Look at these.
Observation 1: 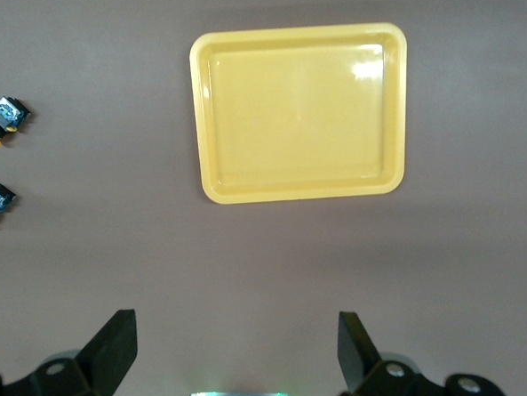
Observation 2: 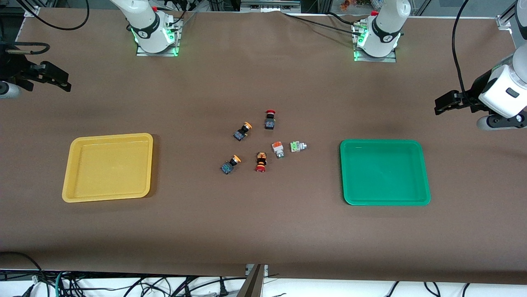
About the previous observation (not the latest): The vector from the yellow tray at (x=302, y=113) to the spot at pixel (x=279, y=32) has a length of 5in.
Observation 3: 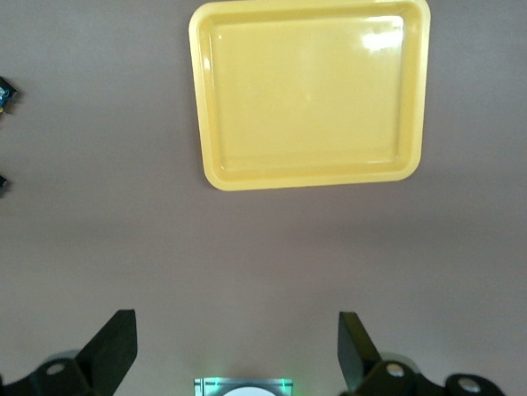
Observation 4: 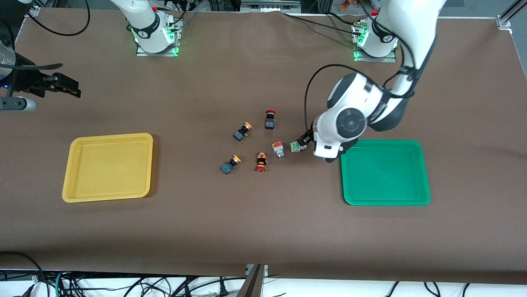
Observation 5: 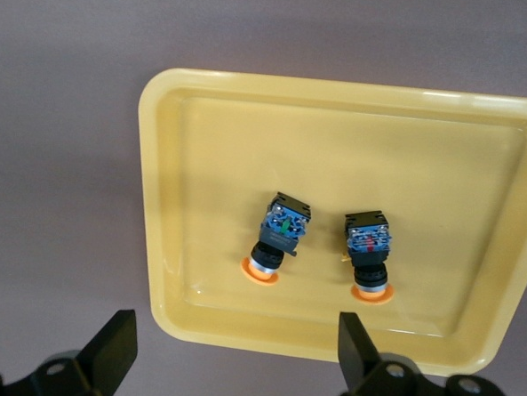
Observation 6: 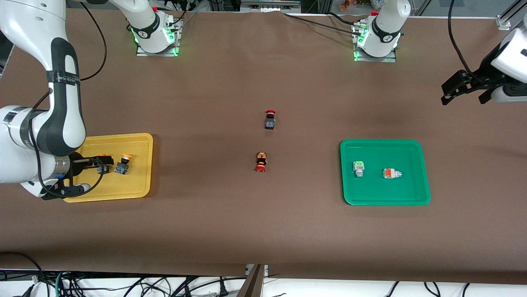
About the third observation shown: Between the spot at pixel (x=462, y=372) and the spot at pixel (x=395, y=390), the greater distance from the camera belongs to the spot at pixel (x=462, y=372).
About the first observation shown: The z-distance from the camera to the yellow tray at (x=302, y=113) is 22in.
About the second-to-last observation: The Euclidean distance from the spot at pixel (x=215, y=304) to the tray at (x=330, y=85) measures 10in.
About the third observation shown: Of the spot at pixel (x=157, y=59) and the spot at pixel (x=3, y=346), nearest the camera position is the spot at pixel (x=157, y=59).
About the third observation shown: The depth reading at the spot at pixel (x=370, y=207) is 23in.
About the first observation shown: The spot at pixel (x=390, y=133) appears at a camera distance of 22in.
